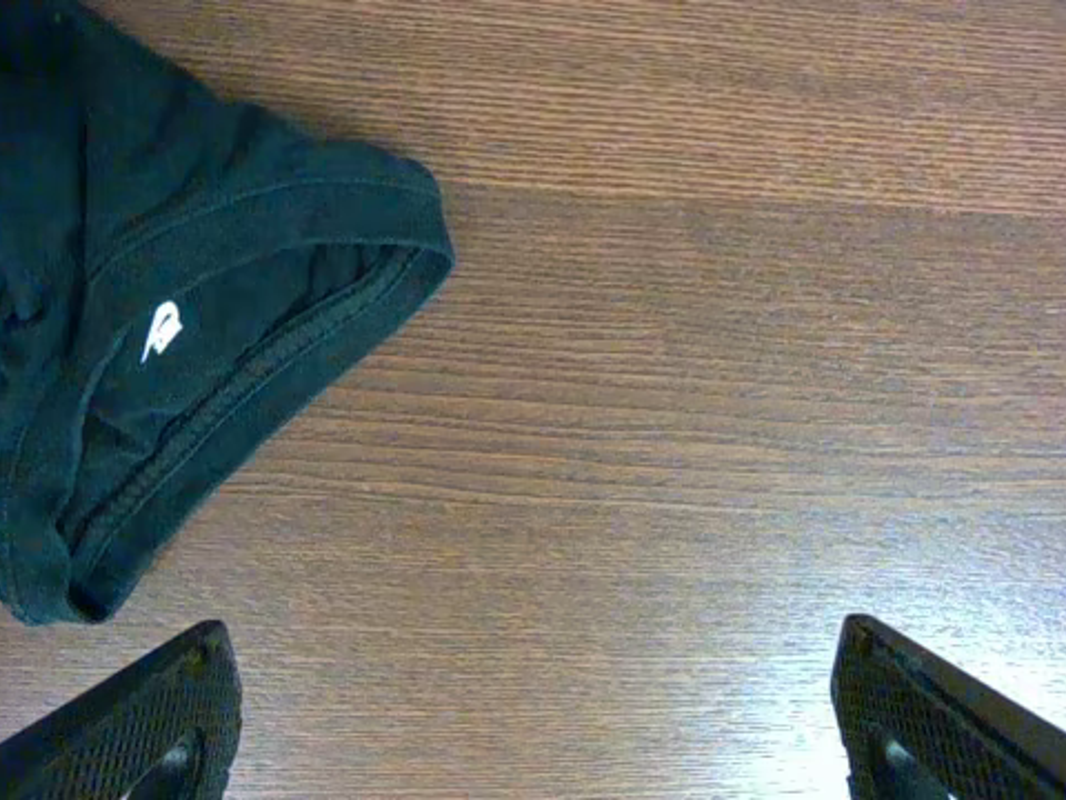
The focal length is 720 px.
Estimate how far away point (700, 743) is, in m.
0.253
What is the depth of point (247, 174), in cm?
20.2
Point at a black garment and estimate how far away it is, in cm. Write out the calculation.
Location: (127, 263)
Endpoints: (139, 47), (139, 570)
Apparent size = 570 - 47 = 523 px
Actual size ≈ 15.8 cm
Depth = focal length · actual size / apparent size = 720 · 15.8 / 523 = 21.8 cm
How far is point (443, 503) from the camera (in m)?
0.240
